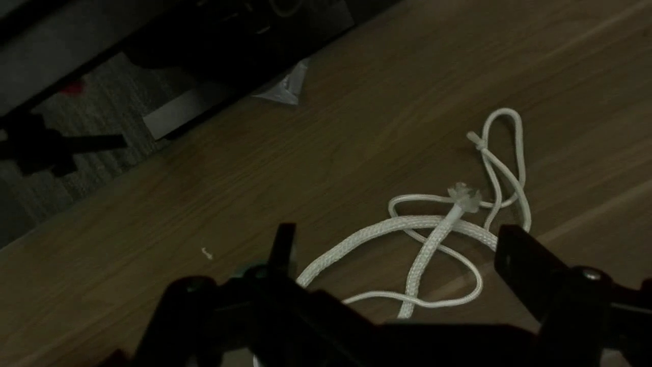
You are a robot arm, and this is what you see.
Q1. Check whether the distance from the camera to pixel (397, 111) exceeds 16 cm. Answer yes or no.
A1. Yes.

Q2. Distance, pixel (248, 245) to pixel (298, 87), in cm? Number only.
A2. 18.0

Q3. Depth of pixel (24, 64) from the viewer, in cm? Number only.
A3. 27.1

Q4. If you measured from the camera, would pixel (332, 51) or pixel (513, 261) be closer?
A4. pixel (513, 261)

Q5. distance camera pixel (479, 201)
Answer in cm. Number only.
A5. 35.9

